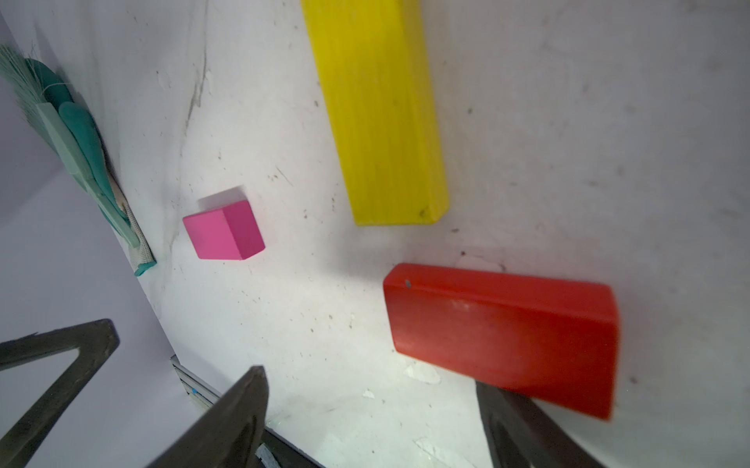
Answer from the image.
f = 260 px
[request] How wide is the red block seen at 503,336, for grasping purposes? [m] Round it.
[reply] Approximately 0.03 m
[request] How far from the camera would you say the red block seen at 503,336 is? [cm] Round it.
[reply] Approximately 7 cm
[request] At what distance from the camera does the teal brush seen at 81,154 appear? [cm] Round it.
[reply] Approximately 26 cm
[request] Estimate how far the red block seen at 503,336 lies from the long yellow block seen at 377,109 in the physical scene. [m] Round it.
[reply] Approximately 0.07 m
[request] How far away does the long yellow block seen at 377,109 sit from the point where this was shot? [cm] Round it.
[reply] Approximately 7 cm
